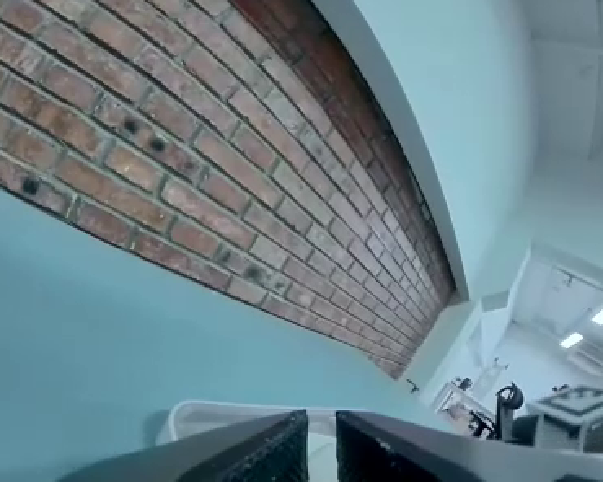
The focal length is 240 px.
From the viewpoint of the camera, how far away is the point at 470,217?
1047 mm

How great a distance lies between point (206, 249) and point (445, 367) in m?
1.898

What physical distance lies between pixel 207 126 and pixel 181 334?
1.352 ft

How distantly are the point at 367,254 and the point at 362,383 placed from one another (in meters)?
0.480

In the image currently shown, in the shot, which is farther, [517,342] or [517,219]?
[517,342]

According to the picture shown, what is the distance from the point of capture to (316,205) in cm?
70.6

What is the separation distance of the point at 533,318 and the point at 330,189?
20.609 feet

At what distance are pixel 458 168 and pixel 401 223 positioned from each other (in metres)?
0.314

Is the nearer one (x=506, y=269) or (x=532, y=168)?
(x=506, y=269)

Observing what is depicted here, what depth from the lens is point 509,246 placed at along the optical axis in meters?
1.502

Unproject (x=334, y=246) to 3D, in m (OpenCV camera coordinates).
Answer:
(0.107, 0.017, 0.788)

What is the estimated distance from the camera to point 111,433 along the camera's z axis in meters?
0.110

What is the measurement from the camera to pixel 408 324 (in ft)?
4.296

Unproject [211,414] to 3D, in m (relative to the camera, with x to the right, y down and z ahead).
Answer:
(-0.079, 0.140, 0.167)

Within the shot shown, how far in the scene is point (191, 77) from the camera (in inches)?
17.63

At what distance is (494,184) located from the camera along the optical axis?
113.6 cm

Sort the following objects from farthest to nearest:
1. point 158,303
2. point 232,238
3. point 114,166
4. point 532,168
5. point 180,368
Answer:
point 532,168, point 232,238, point 114,166, point 158,303, point 180,368

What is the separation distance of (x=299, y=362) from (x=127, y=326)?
32.3cm

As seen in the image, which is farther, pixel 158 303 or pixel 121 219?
pixel 121 219

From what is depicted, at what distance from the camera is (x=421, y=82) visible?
1.987 feet

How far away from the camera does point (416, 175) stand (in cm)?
84.1

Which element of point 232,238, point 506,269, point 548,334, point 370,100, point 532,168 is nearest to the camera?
point 232,238

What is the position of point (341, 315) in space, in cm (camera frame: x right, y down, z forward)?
(15.4, 28.6, 90.9)
